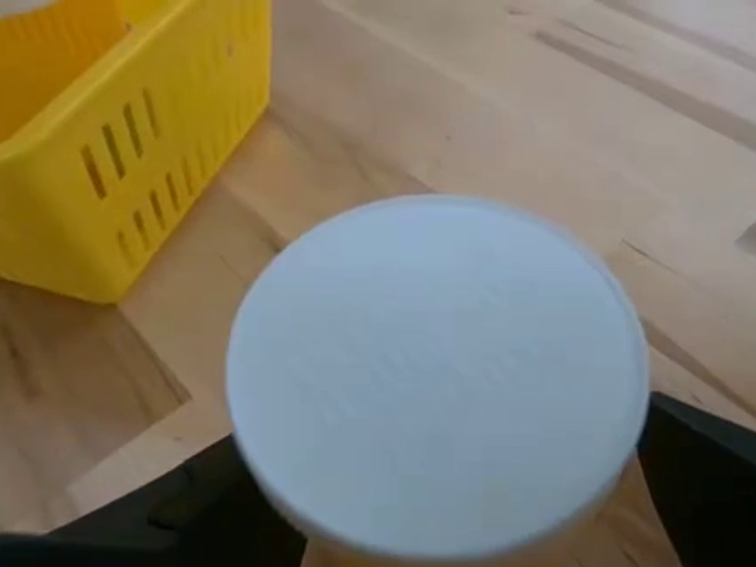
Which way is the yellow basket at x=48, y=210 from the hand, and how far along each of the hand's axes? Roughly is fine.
0.08 m left, 0.04 m up and 0.01 m forward from the fingertips.
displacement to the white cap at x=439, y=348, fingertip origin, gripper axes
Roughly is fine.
0.01 m left, 0.03 m up and 0.03 m back from the fingertips.
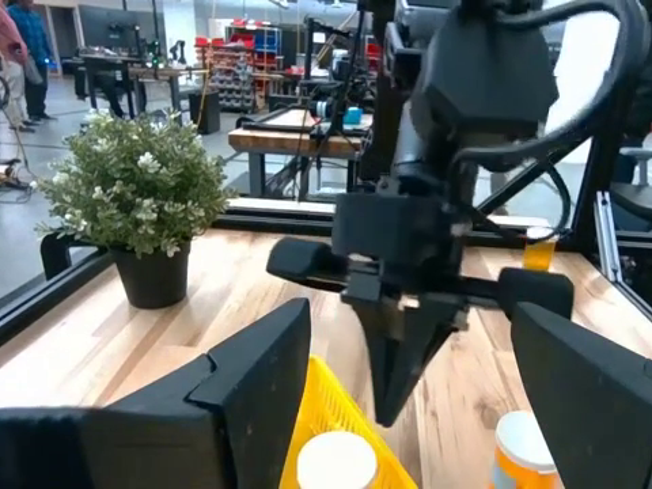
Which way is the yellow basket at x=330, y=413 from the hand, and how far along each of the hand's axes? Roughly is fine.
0.05 m left, 0.17 m down and 0.17 m forward from the fingertips.
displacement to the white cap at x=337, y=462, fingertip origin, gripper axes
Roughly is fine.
0.03 m left, 0.14 m down and 0.10 m forward from the fingertips.
